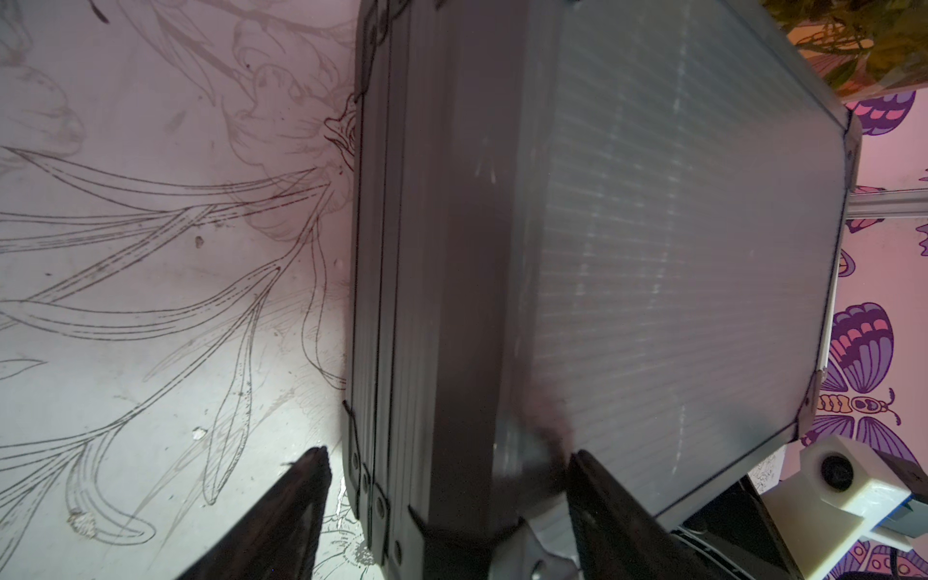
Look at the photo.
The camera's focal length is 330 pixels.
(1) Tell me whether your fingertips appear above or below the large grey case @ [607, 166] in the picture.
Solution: below
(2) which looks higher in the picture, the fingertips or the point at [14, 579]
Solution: the fingertips
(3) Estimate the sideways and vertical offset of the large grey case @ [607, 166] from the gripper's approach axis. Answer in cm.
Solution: 4.1 centimetres right, then 7.5 centimetres up
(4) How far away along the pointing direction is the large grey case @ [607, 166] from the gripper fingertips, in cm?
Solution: 2.7 centimetres
